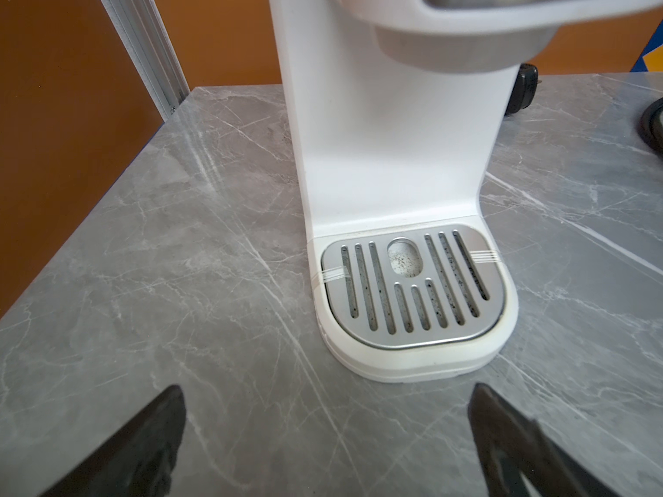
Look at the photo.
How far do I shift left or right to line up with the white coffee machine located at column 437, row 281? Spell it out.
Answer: Six centimetres to the right.
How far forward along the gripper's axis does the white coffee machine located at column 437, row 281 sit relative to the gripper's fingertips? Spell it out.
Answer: Eight centimetres.
